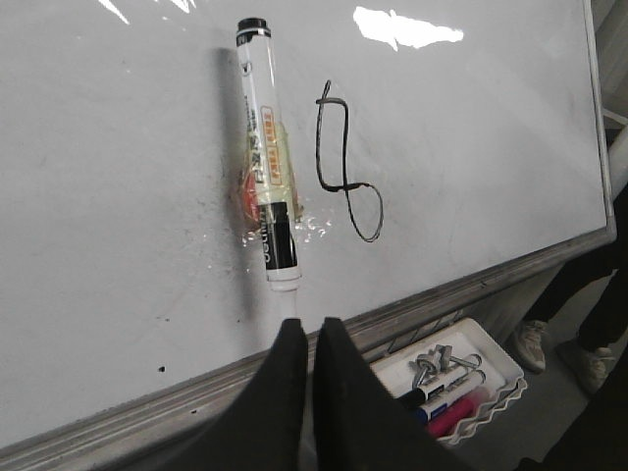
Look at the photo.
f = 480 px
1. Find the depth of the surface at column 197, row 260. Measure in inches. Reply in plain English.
Roughly 8.0 inches from the viewpoint.
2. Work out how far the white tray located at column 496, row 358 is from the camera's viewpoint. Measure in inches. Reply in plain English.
Estimated at 22.4 inches.
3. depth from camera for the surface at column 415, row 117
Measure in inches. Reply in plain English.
Depth: 12.5 inches.
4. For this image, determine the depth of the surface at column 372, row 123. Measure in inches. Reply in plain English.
Looks like 11.3 inches.
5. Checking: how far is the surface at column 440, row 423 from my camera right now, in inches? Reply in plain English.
About 17.7 inches from the camera.
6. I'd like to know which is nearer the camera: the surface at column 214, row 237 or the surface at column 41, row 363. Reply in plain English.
Pretty sure it's the surface at column 41, row 363.
